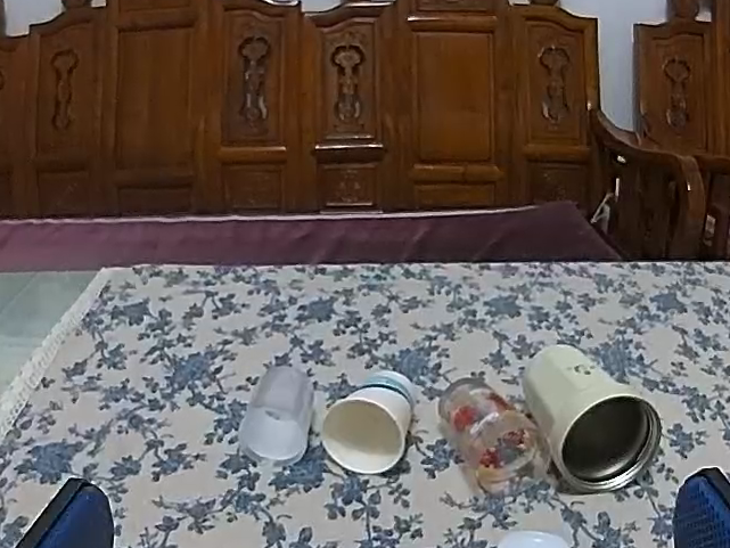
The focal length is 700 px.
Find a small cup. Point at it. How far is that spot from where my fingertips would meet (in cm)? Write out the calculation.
Where the fingertips would meet: at (394, 466), depth ≈ 13.1 cm
Small cup: at (368, 426), depth ≈ 56.9 cm
Forward = object depth - fingertip depth = 56.9 - 13.1 = 43.8 cm
Right of the fingertips ≈ -2.2 cm
Down from the fingertips ≈ 8.3 cm
Total distance = √(forward² + right² + down²) = √(43.8² + (-2.2)² + 8.3²) = 44.6 cm
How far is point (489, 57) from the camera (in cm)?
158.8
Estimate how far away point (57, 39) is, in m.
1.545
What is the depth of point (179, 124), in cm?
159.2
